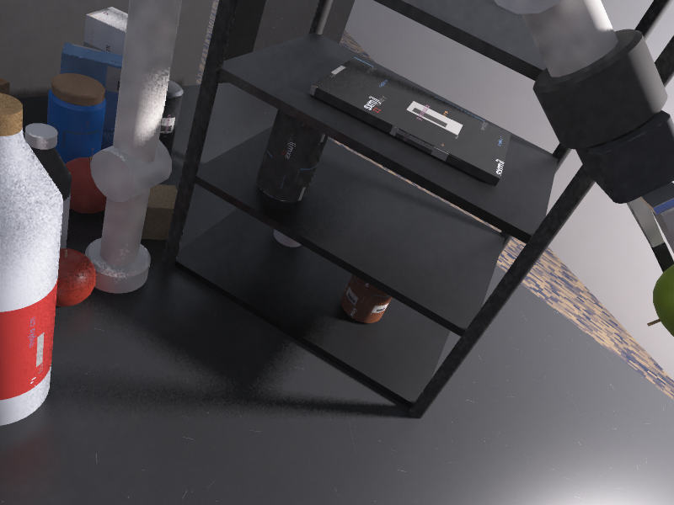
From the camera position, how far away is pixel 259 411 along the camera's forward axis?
0.64 meters

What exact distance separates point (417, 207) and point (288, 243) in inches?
8.05

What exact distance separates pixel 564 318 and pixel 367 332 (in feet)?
1.41

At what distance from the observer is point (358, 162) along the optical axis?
0.86m

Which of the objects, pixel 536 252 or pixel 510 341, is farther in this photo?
pixel 510 341

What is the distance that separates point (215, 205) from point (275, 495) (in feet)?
1.58

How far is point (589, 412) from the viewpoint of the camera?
0.83 metres

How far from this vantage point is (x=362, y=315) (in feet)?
2.56

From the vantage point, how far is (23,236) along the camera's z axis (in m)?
0.40

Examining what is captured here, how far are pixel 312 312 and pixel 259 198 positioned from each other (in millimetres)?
182

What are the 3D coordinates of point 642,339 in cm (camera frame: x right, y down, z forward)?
(137.0, 39.1, 253.0)

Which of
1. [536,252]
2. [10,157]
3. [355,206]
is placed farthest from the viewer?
[355,206]

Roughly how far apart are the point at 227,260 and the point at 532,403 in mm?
480

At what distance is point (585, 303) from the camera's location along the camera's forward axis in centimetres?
265.5

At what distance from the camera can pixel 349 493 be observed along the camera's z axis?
0.60 metres

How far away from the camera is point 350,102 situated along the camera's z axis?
626 mm

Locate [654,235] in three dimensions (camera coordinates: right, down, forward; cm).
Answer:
(26.2, -1.4, 46.6)

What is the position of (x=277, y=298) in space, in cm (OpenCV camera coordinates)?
(-8.1, 6.3, 77.3)

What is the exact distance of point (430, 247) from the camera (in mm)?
743

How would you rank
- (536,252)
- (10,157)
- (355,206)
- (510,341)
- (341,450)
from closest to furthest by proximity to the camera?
(10,157)
(536,252)
(341,450)
(355,206)
(510,341)

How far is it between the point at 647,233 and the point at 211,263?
1.750 feet

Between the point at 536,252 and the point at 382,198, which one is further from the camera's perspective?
the point at 382,198

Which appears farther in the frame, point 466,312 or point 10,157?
point 466,312
